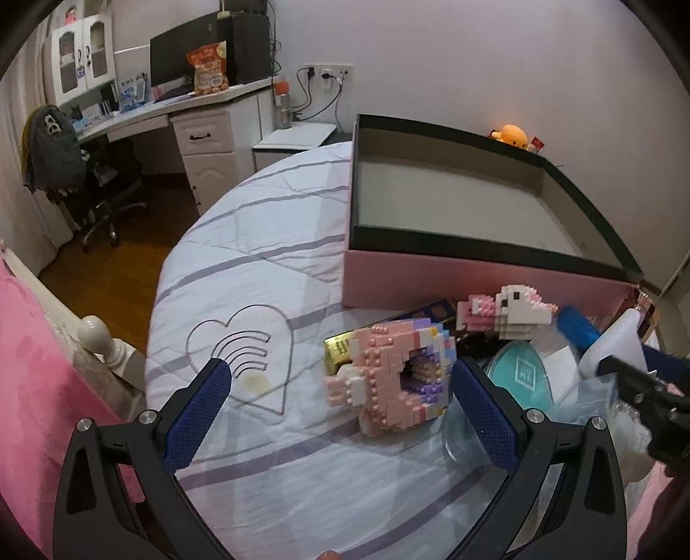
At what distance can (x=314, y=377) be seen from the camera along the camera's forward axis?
0.130 m

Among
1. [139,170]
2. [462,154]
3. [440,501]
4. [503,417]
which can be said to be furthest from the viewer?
[139,170]

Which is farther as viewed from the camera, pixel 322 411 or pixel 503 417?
pixel 322 411

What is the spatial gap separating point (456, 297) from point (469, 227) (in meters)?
0.103

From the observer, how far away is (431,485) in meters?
0.093

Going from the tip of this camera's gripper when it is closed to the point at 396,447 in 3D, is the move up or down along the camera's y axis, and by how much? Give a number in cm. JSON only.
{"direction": "down", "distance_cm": 4.3}

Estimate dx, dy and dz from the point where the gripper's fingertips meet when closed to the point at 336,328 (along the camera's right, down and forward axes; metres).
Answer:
(-0.001, -0.009, 0.020)

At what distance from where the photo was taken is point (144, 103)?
44.72 inches

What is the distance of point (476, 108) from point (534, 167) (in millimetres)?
1085

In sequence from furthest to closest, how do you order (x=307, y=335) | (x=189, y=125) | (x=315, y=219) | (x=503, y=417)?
(x=189, y=125), (x=315, y=219), (x=307, y=335), (x=503, y=417)

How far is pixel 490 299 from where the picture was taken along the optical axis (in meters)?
0.122

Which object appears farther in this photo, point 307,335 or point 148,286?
point 148,286

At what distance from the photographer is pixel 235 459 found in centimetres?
9.9

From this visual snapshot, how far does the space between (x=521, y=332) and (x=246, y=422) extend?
14.5cm

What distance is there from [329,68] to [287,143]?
480 millimetres

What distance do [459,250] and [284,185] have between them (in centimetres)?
19.1

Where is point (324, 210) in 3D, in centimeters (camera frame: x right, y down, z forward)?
(-1.3, -6.4, 22.6)

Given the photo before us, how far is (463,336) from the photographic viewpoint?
13.4cm

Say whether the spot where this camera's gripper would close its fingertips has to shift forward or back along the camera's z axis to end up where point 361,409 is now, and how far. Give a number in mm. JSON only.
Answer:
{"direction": "back", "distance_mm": 27}

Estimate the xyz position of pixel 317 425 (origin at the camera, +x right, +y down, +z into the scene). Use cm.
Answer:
(-1.0, 6.8, 11.4)

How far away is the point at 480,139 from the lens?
27.2 cm

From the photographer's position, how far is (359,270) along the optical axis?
0.462 feet

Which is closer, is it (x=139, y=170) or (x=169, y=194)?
(x=139, y=170)

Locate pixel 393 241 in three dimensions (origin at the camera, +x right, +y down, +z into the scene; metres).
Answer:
(0.026, -0.021, 0.127)

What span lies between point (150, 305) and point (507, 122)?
195.9 centimetres

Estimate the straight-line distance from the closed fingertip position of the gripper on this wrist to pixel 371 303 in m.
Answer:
0.042

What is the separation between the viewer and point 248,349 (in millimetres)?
138
